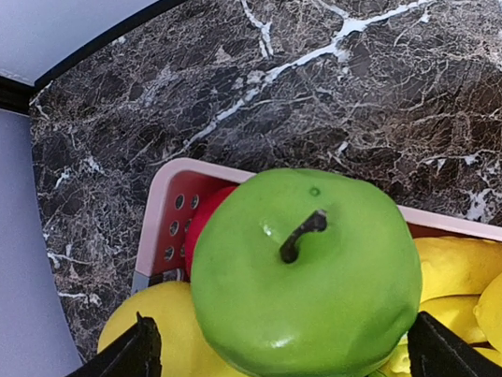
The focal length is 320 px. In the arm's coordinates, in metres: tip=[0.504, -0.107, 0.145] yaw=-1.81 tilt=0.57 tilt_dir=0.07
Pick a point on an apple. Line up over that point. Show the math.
Apple: at (306, 279)
Spot straight below the gripper: (285, 335)
Offset right in the picture ~ 0.009 m
Offset up in the picture ~ 0.023 m
Picture right, in the arm's axes = (cos(yaw), sin(yaw)) = (cos(-1.81), sin(-1.81)) = (-0.237, -0.972)
Picture up, in the arm's axes = (-sin(yaw), cos(yaw)) = (0.972, -0.237)
Move = offset right * picture right + offset up * picture up = 0.009 * (-0.237, -0.972) + 0.023 * (0.972, -0.237) = (0.020, -0.014) m
Goal = tip + move = (0.504, -0.107) + (0.020, -0.014) = (0.524, -0.121) m
Length of the move = sqrt(0.020**2 + (-0.014)**2) = 0.024 m
Lined up already (within 0.02 m)? 0.024 >= 0.02, so no
